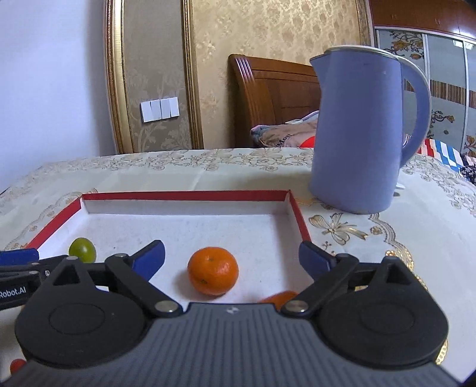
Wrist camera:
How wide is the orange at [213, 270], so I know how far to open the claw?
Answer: about 44 millimetres
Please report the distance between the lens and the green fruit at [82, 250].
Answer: about 197 millimetres
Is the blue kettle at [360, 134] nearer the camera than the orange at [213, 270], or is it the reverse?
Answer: the orange
